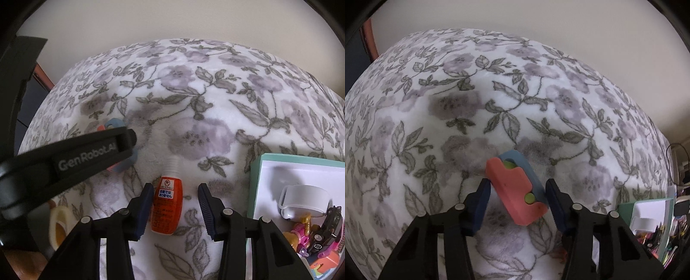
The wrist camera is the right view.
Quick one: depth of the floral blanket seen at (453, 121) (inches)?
5.8 inches
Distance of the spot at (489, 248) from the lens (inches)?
4.1 inches
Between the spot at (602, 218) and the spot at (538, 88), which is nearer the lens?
The spot at (602, 218)
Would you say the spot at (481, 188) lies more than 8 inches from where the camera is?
No
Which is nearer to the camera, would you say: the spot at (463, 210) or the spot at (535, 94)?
The spot at (463, 210)
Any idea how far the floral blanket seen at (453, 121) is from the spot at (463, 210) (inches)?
4.5 inches
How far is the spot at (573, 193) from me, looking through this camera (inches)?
5.5 inches
